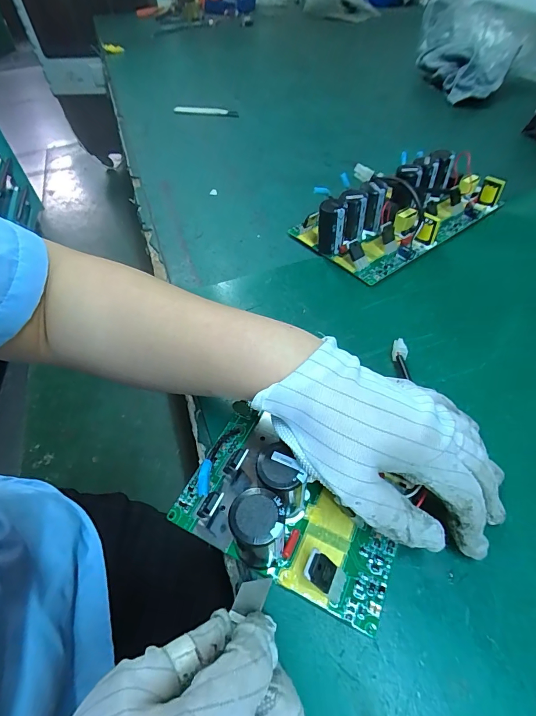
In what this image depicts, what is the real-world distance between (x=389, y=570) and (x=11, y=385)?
1.383 m

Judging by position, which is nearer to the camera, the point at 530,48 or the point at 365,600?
the point at 365,600

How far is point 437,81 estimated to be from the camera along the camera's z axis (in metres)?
0.790

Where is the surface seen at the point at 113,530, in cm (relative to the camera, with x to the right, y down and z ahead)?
(-17.1, 19.0, 41.0)

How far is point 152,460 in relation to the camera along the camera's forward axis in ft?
3.450

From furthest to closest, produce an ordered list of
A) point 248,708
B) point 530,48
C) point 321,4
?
1. point 321,4
2. point 530,48
3. point 248,708

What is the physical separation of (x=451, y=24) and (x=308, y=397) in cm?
120.5

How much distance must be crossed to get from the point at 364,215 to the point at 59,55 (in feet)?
7.501

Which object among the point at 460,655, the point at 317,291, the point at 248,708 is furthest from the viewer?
the point at 317,291

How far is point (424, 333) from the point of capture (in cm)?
34.3

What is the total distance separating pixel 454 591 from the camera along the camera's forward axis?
214mm

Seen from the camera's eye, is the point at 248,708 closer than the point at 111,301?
Yes

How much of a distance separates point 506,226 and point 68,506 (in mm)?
594

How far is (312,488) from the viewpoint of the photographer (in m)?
0.251

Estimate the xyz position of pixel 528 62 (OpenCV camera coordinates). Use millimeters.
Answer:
(491, -555, 699)

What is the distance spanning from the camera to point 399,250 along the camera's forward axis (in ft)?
1.362

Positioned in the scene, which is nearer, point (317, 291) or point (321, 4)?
point (317, 291)

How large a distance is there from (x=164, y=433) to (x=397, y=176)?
921 millimetres

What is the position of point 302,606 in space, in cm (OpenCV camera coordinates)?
(1.9, 14.0, 21.0)

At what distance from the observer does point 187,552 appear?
404 mm

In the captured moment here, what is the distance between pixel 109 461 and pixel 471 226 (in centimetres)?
104.1

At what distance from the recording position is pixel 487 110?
2.325 feet

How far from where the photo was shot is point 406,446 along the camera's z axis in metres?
0.187
